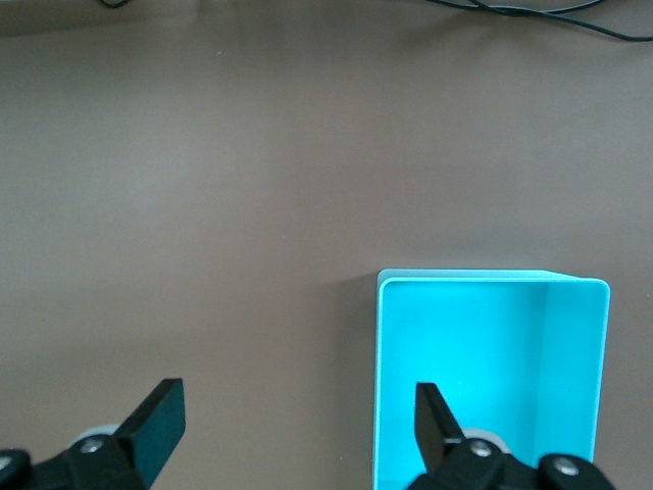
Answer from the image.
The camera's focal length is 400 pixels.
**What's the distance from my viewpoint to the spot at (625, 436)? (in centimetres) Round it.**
Approximately 53 centimetres.

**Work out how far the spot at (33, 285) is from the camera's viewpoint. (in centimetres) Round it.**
52 centimetres from the camera.

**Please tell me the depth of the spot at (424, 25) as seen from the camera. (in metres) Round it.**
About 0.47 metres.

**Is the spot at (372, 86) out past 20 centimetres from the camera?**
yes

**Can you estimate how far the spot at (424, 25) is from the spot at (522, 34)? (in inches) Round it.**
I'd say 5 inches.

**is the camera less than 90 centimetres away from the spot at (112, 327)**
yes

